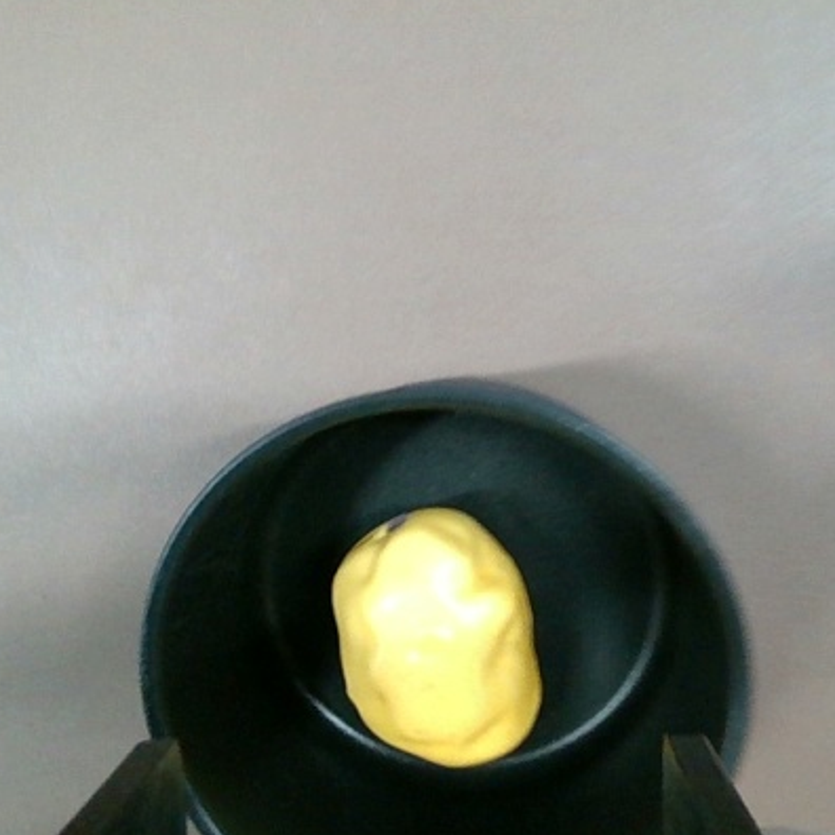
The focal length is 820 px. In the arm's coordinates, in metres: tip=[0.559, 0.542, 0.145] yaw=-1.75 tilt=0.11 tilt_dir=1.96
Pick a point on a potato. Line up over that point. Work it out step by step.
Potato: at (437, 633)
Spot straight below the gripper: (466, 596)
Gap right in the picture: about -0.009 m
Gap up in the picture: about -0.011 m
Picture right, in the arm's axes = (cos(yaw), sin(yaw)) = (cos(-1.75), sin(-1.75)) = (-0.178, -0.984)
Picture up, in the arm's axes = (-sin(yaw), cos(yaw)) = (0.984, -0.178)
Move = gap right * picture right + gap up * picture up = -0.009 * (-0.178, -0.984) + (-0.011) * (0.984, -0.178) = (-0.009, 0.011) m
Target = tip + move = (0.559, 0.542) + (-0.009, 0.011) = (0.550, 0.553) m
Length of the move = sqrt((-0.009)^2 + 0.011^2) = 0.014 m
Lined up before moving (within 0.02 m)? 0.014 < 0.02, so yes
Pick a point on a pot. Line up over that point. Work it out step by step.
Pot: at (218, 639)
Spot straight below the gripper: (466, 596)
Gap right in the picture: about -0.085 m
Gap up in the picture: about -0.021 m
Picture right, in the arm's axes = (cos(yaw), sin(yaw)) = (cos(-1.75), sin(-1.75)) = (-0.178, -0.984)
Picture up, in the arm's axes = (-sin(yaw), cos(yaw)) = (0.984, -0.178)
Move = gap right * picture right + gap up * picture up = -0.085 * (-0.178, -0.984) + (-0.021) * (0.984, -0.178) = (-0.006, 0.087) m
Target = tip + move = (0.559, 0.542) + (-0.006, 0.087) = (0.553, 0.629) m
Length of the move = sqrt((-0.006)^2 + 0.087^2) = 0.087 m
Lined up before moving (within 0.02 m)? 0.087 >= 0.02, so no
